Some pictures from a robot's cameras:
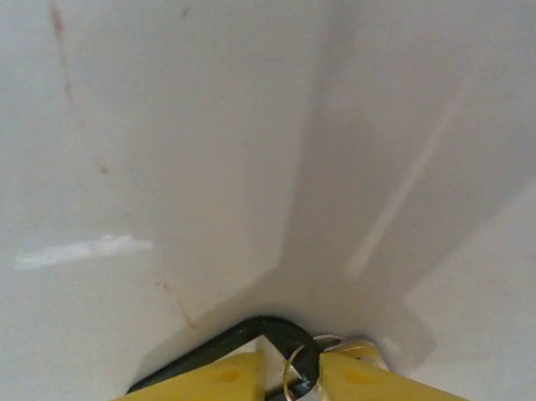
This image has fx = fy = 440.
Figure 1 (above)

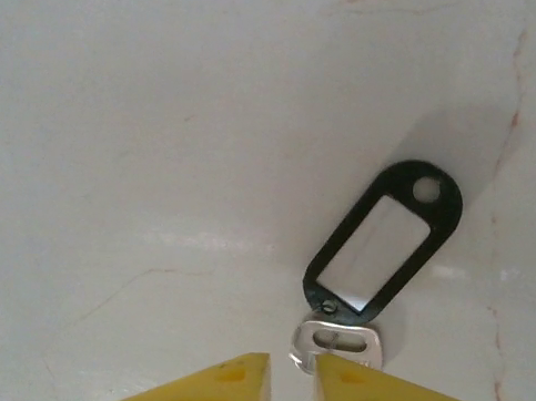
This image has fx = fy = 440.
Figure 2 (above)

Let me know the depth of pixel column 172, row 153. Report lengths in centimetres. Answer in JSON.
{"result_cm": 11.5}
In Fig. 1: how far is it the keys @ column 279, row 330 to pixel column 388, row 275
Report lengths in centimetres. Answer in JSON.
{"result_cm": 2.4}
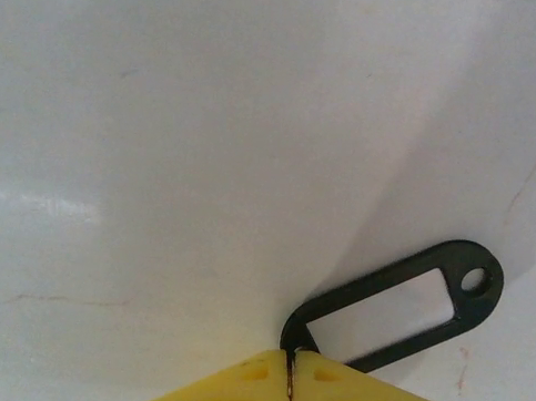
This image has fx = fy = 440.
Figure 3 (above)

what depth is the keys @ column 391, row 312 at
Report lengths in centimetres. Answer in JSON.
{"result_cm": 9.0}
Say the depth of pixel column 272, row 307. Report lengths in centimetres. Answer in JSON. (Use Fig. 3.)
{"result_cm": 8.7}
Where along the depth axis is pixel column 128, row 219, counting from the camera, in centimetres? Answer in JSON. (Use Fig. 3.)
{"result_cm": 7.8}
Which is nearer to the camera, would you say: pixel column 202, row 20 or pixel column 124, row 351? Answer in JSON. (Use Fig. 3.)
{"result": "pixel column 202, row 20"}
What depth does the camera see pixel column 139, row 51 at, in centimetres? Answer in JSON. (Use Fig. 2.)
{"result_cm": 10.8}
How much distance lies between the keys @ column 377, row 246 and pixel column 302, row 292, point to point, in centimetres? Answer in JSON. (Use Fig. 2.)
{"result_cm": 2.5}
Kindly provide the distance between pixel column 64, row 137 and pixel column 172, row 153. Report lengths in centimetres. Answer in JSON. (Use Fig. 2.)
{"result_cm": 3.2}
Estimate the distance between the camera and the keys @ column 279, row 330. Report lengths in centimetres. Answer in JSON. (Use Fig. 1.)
{"result_cm": 8.6}
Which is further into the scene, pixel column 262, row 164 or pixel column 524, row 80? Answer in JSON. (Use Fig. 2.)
{"result": "pixel column 262, row 164"}
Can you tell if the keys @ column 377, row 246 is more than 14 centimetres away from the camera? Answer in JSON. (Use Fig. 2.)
{"result": false}
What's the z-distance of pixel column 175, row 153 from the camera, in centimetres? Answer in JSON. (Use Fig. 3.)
{"result_cm": 7.4}
